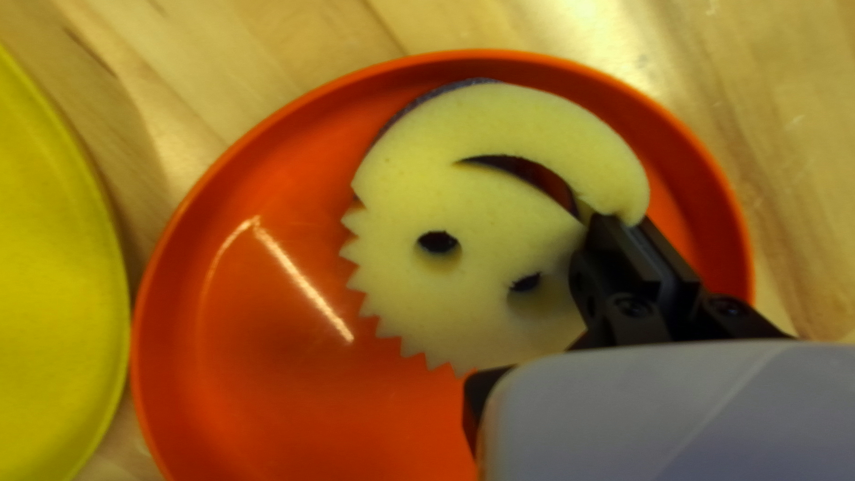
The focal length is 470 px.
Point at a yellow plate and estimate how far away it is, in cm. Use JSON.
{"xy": [63, 286], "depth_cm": 17.9}
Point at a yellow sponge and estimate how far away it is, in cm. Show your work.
Pixel: (464, 284)
Endpoints: (415, 353), (552, 94)
Size in the image = sqrt((552 - 415)**2 + (353 - 94)**2) = 293 px
True size ~ 9.9 cm
Depth = focal length * true size / size in the image = 470 * 9.9 / 293 = 15.9 cm
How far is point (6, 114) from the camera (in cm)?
15.6
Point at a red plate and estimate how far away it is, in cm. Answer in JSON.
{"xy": [280, 396], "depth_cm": 21.0}
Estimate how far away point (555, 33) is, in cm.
17.3
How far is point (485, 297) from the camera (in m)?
0.162
